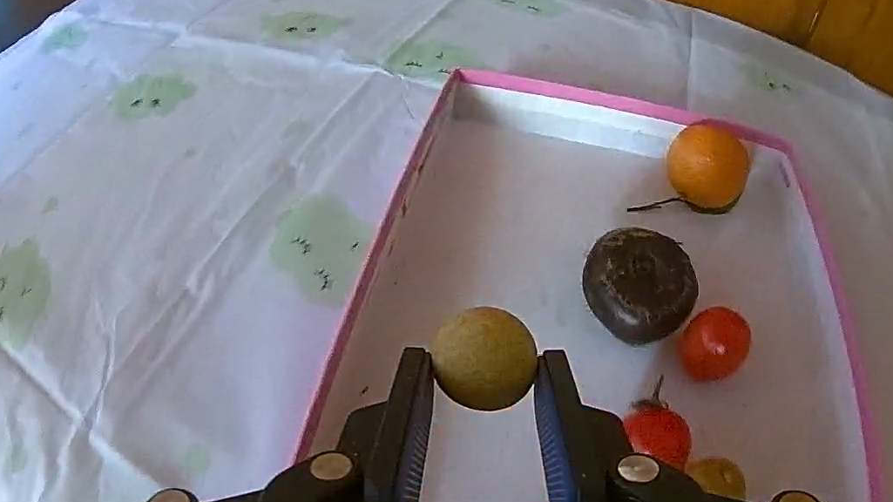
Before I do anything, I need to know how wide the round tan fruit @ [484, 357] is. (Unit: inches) Measured across, the round tan fruit @ [484, 357] comes to 0.9 inches.
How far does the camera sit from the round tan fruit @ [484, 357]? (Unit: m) The estimated depth of the round tan fruit @ [484, 357] from the camera is 0.103 metres.
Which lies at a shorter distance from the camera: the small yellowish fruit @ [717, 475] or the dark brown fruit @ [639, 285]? Between the small yellowish fruit @ [717, 475] and the dark brown fruit @ [639, 285], the lens is nearest to the small yellowish fruit.
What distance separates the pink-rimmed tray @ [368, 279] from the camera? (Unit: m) The pink-rimmed tray @ [368, 279] sits 0.180 metres from the camera.
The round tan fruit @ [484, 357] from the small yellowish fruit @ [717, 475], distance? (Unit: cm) Between the round tan fruit @ [484, 357] and the small yellowish fruit @ [717, 475], the distance is 9.2 centimetres.
